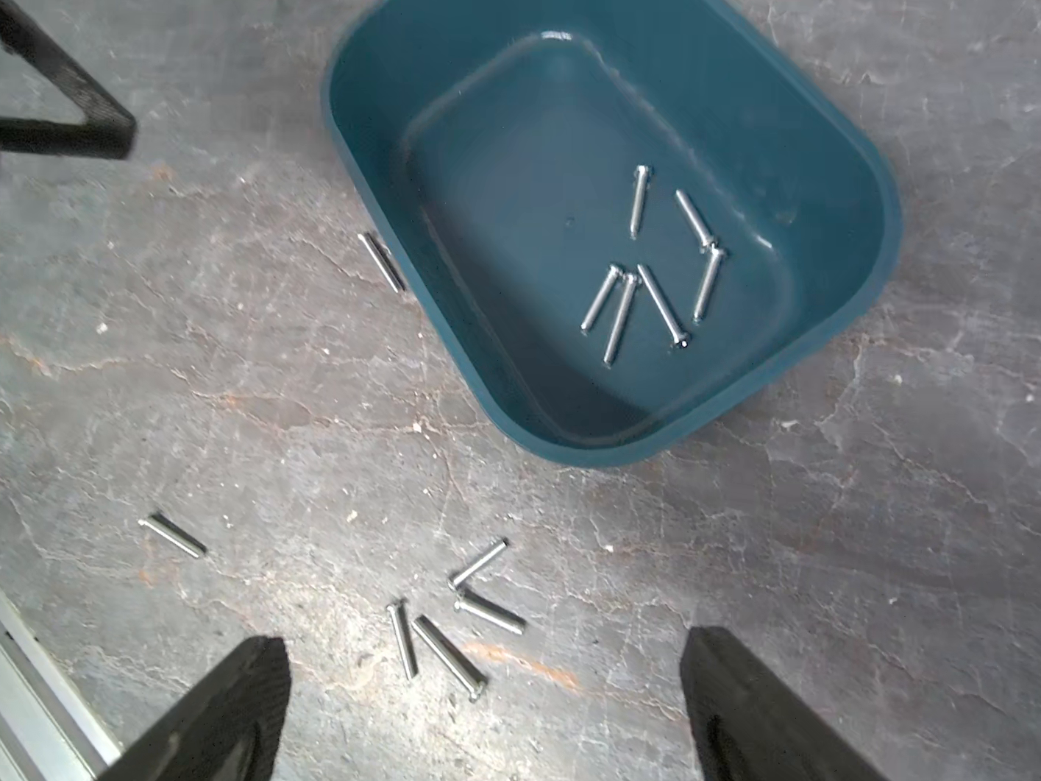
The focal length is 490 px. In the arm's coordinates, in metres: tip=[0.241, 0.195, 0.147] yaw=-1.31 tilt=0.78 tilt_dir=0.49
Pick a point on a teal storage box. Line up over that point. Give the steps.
Teal storage box: at (512, 82)
Spot straight below the gripper: (555, 602)
Error right in the image ≈ -0.016 m
Error up in the image ≈ 0.272 m
Image right, in the arm's axes = (cos(yaw), sin(yaw)) = (cos(-1.31), sin(-1.31)) = (0.258, -0.966)
Image up, in the arm's axes = (-sin(yaw), cos(yaw)) = (0.966, 0.258)
Move = error right · image right + error up · image up = -0.016 · (0.258, -0.966) + 0.272 · (0.966, 0.258) = (0.259, 0.086) m
Goal = tip + move = (0.241, 0.195) + (0.259, 0.086) = (0.500, 0.281) m
Length of the move = √(0.259² + 0.086²) = 0.273 m
Lined up before the move (within 0.02 m)? 0.273 ≥ 0.02, so no
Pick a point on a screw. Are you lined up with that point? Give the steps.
Screw: at (664, 308)
Spot straight below the gripper: (555, 602)
Error right in the image ≈ 0.058 m
Error up in the image ≈ 0.126 m
Image right, in the arm's axes = (cos(yaw), sin(yaw)) = (cos(-1.31), sin(-1.31)) = (0.258, -0.966)
Image up, in the arm's axes = (-sin(yaw), cos(yaw)) = (0.966, 0.258)
Move = error right · image right + error up · image up = 0.058 · (0.258, -0.966) + 0.126 · (0.966, 0.258) = (0.137, -0.024) m
Goal = tip + move = (0.241, 0.195) + (0.137, -0.024) = (0.378, 0.171) m
Length of the move = √(0.137² + (-0.024)²) = 0.139 m
Lined up (within 0.02 m)? 0.139 ≥ 0.02, so no
